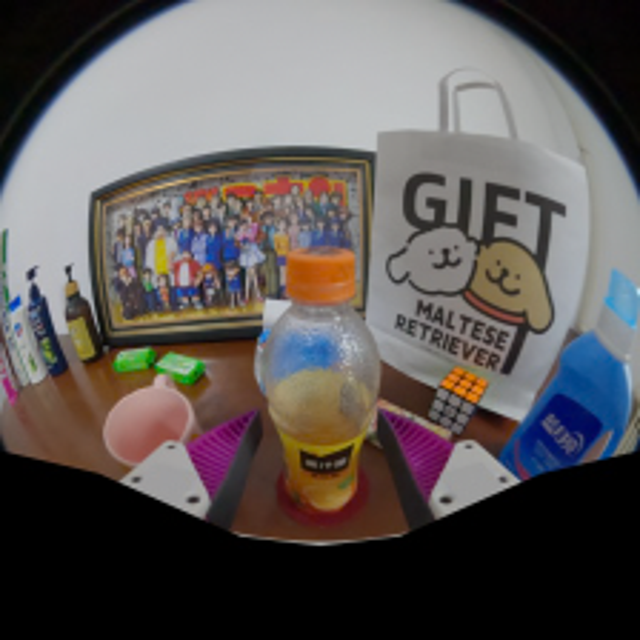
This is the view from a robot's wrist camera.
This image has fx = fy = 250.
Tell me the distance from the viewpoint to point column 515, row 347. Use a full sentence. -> By my estimate, point column 515, row 347 is 232 mm from the camera.
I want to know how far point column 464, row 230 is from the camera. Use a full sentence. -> The camera sees point column 464, row 230 at a depth of 248 mm.
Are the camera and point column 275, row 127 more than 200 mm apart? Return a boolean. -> true
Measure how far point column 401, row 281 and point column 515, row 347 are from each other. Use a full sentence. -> Point column 401, row 281 and point column 515, row 347 are 183 mm apart.
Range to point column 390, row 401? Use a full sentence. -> The distance between the lens and point column 390, row 401 is 320 mm.
